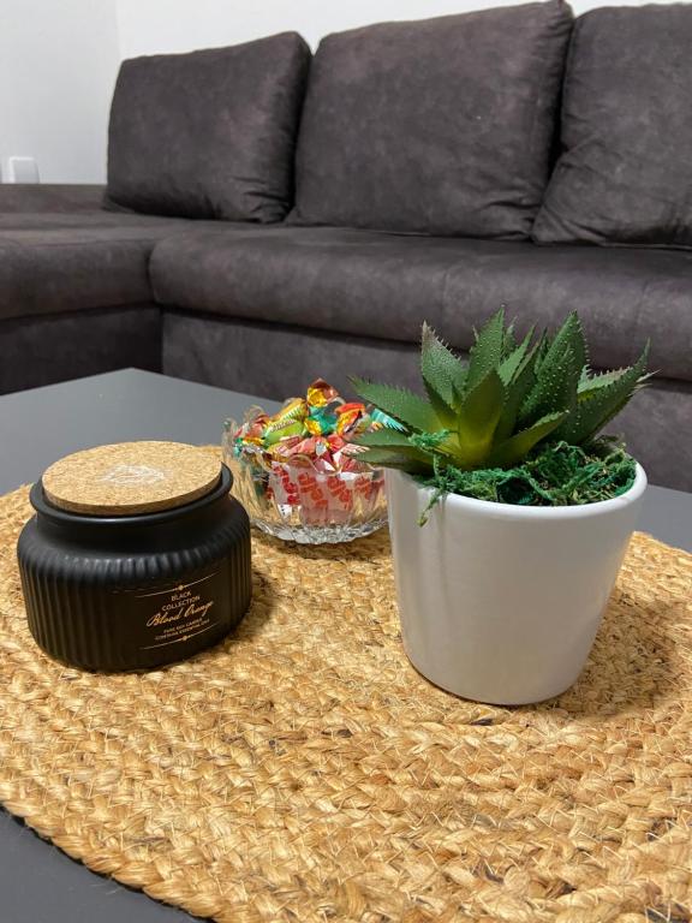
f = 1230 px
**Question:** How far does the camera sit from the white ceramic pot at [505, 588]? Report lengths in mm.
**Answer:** about 649 mm

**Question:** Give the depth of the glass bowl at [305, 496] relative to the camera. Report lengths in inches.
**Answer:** about 32.6 in

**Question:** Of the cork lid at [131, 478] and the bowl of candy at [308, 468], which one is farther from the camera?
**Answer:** the bowl of candy

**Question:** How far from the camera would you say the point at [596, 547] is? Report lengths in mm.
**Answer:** about 644 mm

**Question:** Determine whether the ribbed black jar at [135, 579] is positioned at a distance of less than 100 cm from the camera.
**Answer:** yes

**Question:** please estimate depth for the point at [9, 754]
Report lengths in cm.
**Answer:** about 63.8 cm

